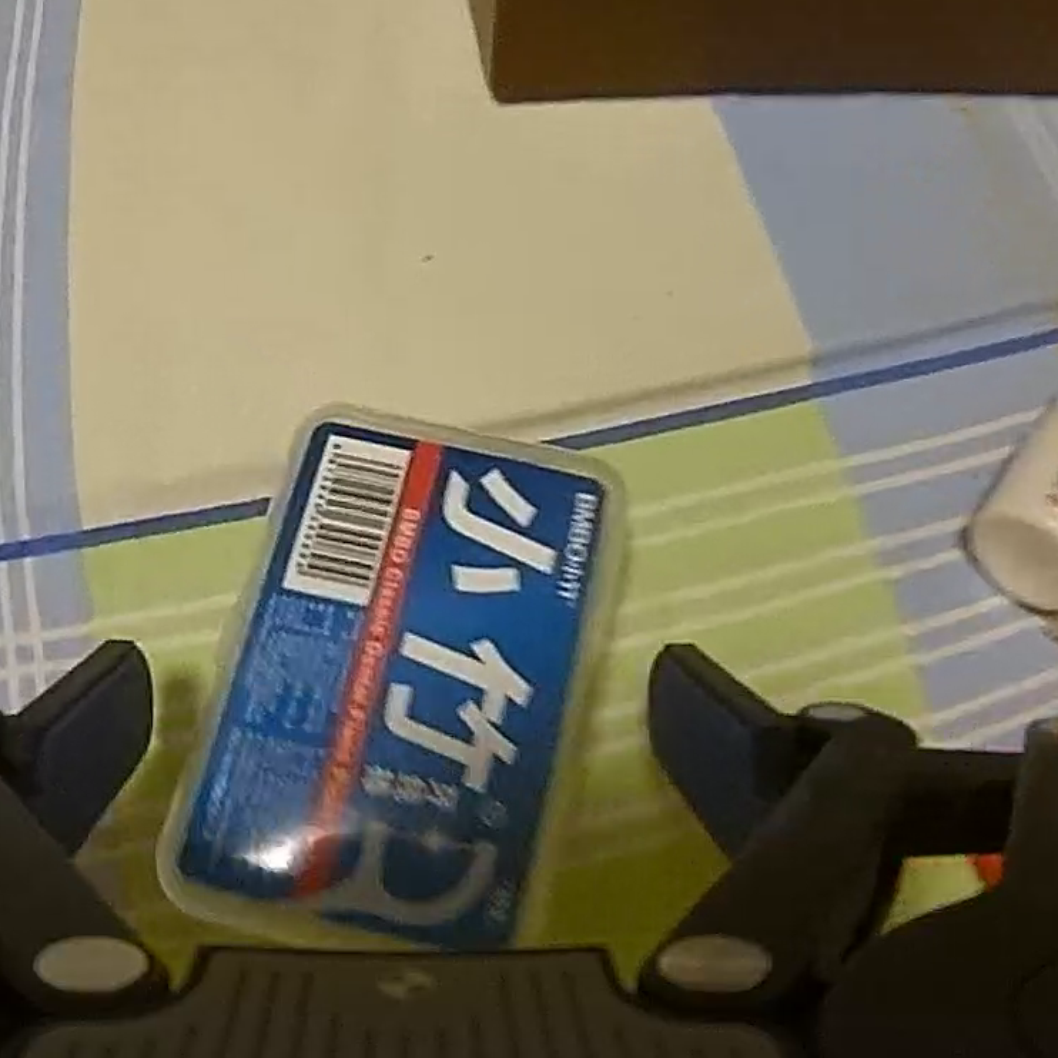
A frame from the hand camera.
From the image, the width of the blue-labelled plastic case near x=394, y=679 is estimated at 50 millimetres.
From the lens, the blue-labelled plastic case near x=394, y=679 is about 150 millimetres away.
